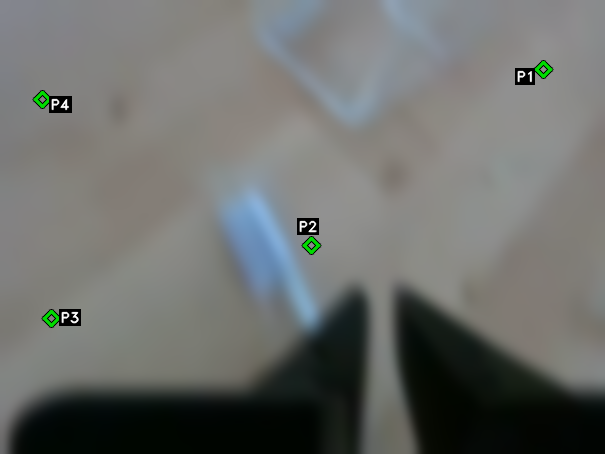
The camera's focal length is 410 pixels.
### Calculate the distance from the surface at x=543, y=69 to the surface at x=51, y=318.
~9 inches.

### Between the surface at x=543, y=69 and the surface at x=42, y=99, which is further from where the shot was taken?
The surface at x=543, y=69.

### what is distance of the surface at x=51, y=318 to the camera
~5 inches.

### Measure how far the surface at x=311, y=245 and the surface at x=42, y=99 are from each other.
~4 inches.

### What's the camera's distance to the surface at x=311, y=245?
~6 inches.

